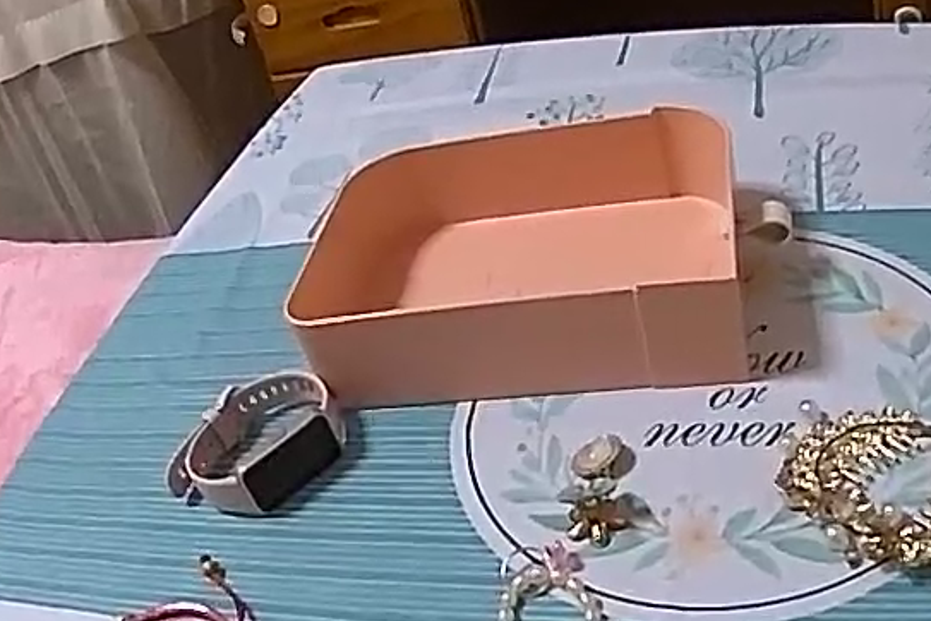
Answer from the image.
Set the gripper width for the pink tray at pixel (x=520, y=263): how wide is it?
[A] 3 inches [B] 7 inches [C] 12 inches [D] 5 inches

B

